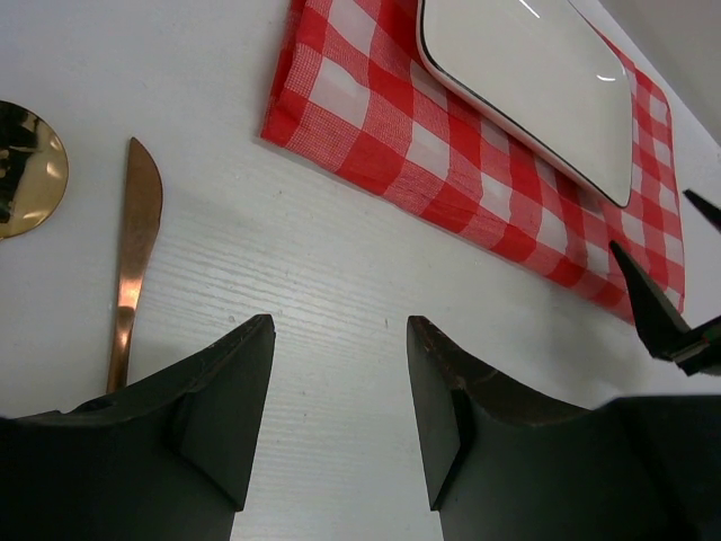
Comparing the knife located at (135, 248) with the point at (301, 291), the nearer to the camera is the knife located at (135, 248).
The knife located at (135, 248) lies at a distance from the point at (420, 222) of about 164mm.
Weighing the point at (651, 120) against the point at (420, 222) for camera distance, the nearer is the point at (420, 222).
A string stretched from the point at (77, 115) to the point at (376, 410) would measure 197mm.
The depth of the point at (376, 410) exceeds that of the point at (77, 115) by 64mm.
